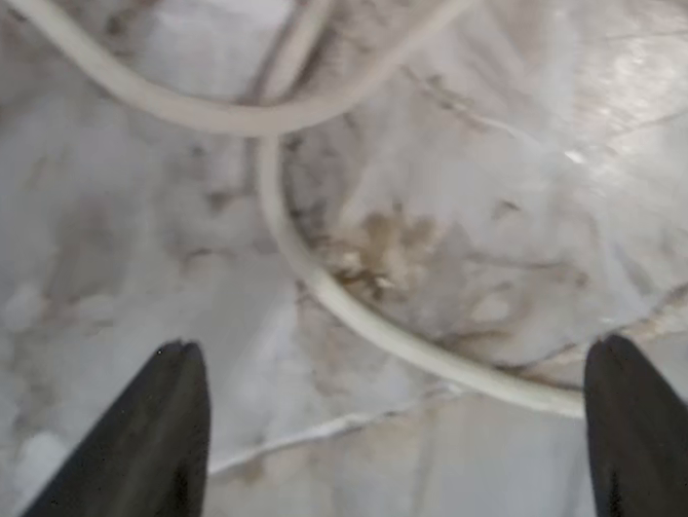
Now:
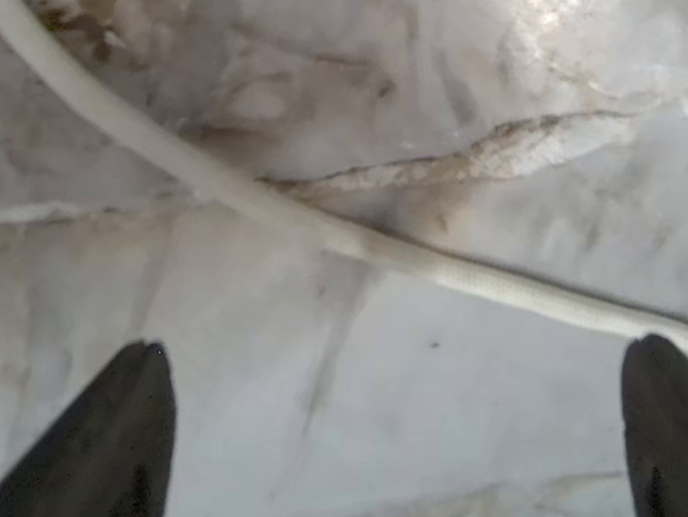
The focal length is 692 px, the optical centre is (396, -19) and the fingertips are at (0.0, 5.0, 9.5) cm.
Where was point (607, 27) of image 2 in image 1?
out of view
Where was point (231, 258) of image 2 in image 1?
[483, 436]
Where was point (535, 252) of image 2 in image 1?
out of view
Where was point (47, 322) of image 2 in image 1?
[348, 516]
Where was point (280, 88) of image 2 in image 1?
[506, 295]
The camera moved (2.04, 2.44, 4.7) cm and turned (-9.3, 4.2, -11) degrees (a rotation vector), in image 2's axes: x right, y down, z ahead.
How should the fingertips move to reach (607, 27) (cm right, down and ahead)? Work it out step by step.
Match in image 1: out of view, so can't triangulate
Depth by eye ~ 11.2 cm
Right of the camera = (x - centre x) * depth / focal length = (607 - 396) * 11.2 / 692 = 3.4 cm
Down from the camera = (y - centre y) * depth / focal length = (27 - (-19)) * 11.2 / 692 = 0.7 cm
Offset = (right, down, depth) - fingertips = (3.4, 0.7, 11.2) - (0.0, 5.0, 9.5) = (3.4, -4.3, 1.7) cm
Would closing now pinch that exact spot? no
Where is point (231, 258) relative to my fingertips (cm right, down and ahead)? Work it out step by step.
Match in image 1: (483, 436)
Lens distortion: small
Without the rotation = (483, 436) rotated by (9.3, -4.2, 11) degrees = (356, 292)
Disparity in x = 356 - 231 = 125 px
Pixels from centre = 356 - 396 = -40 px
Depth = (focal length * move right - pixels from centre * move ahead) / disparity = (692 * 2.04 - (-40) * 4.7) / 125 = (1411.68 - (-188)) / 125 = 1599.68 / 125 = 12.8 cm
Right of the camera ~ -3.1 cm
Down from the camera ~ 4.8 cm
Offset = (right, down, depth) - fingertips = (-3.1, 4.8, 12.8) - (0.0, 5.0, 9.5) = (-3.1, -0.2, 3.3) cm
Would closing now pinch that exact spot? no
